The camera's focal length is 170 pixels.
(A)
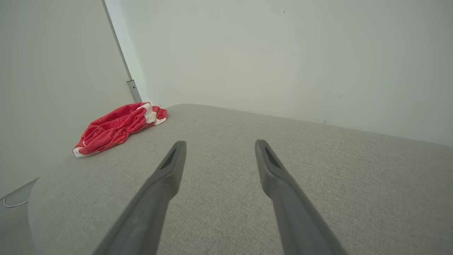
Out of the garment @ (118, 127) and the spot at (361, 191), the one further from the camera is the garment @ (118, 127).
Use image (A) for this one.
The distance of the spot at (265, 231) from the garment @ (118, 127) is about 380 mm.
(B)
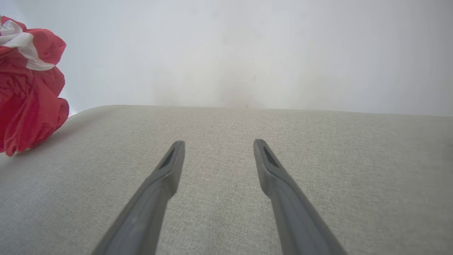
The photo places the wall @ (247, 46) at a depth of 476 mm.
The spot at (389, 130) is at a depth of 247 mm.
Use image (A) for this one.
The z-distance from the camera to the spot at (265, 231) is 190 mm.
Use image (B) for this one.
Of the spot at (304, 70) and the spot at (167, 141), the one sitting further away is the spot at (304, 70).
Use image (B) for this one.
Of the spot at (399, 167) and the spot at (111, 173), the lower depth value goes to the spot at (399, 167).
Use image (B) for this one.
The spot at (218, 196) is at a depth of 189 mm.
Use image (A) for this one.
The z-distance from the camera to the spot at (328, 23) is 427 mm.
